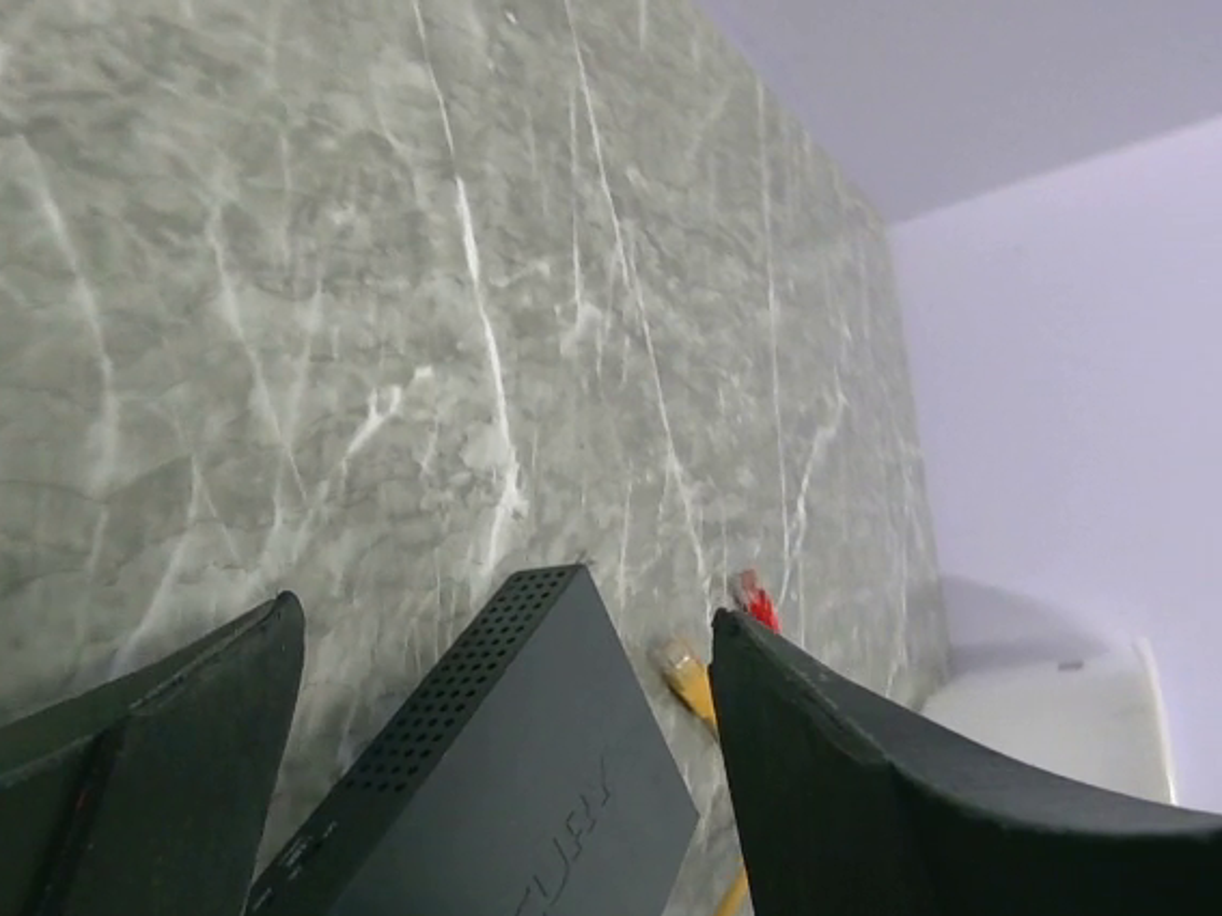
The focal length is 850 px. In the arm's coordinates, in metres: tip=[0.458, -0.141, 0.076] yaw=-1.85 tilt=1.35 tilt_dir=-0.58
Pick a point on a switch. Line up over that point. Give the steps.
Switch: at (501, 843)
Going straight down, the gripper lands at: (293, 652)
Offset right in the image: about 0.046 m
Offset up in the image: about -0.039 m
Image right, in the arm's axes = (cos(yaw), sin(yaw)) = (cos(-1.85), sin(-1.85)) = (-0.276, -0.961)
Image up, in the arm's axes = (-sin(yaw), cos(yaw)) = (0.961, -0.276)
Move = offset right * image right + offset up * image up = 0.046 * (-0.276, -0.961) + (-0.039) * (0.961, -0.276) = (-0.050, -0.033) m
New position = tip + move = (0.458, -0.141) + (-0.050, -0.033) = (0.408, -0.174) m
Distance to move = sqrt((-0.050)^2 + (-0.033)^2) = 0.060 m
Lined up before moving (within 0.02 m)? 0.060 >= 0.02, so no
